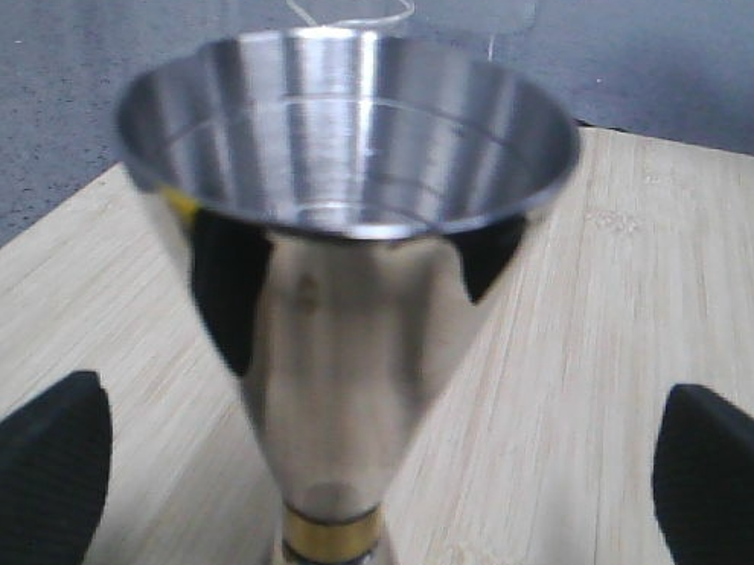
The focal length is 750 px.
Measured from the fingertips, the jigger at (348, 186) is 4 cm away.
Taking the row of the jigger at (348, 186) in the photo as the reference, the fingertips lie below it.
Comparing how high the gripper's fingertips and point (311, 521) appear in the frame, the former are higher.
